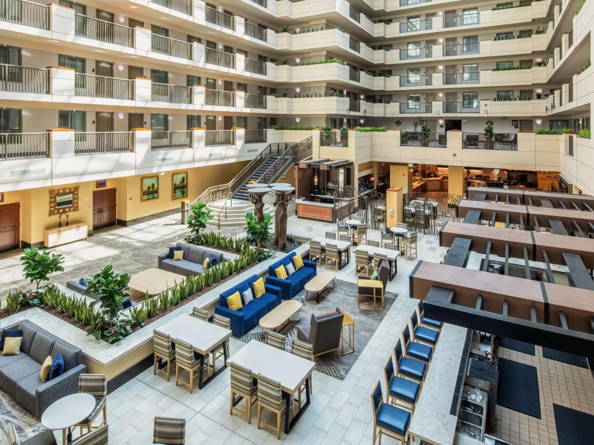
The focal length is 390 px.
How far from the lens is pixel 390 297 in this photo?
42.2 ft

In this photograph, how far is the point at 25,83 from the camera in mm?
15363

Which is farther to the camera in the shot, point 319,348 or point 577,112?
point 577,112

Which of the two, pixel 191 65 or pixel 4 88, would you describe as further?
pixel 191 65

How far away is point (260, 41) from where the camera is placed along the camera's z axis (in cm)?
2624

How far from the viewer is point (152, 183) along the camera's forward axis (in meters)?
23.1

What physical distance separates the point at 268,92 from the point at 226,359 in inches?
979

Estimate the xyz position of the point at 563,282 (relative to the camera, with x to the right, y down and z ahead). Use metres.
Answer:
(8.28, 1.86, 12.28)

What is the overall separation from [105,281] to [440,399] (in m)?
7.14

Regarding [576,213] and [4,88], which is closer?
[576,213]

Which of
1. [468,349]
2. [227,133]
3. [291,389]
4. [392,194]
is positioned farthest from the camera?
[227,133]

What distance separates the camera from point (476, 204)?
9.28 metres

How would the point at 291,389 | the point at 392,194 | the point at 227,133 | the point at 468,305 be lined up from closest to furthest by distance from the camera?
1. the point at 468,305
2. the point at 291,389
3. the point at 392,194
4. the point at 227,133

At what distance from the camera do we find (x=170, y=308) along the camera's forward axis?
10402 mm

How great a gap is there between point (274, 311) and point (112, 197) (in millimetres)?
15358

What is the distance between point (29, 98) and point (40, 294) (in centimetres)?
828

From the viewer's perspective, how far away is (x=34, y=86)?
15.4 metres

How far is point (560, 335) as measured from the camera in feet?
13.8

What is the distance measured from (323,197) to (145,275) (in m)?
14.2

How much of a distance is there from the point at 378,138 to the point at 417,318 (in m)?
19.3

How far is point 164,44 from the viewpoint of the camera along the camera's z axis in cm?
2047

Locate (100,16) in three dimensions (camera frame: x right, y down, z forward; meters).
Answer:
(-9.30, -9.72, 18.43)

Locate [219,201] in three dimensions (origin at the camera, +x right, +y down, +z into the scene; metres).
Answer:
(-4.65, -1.29, 23.62)
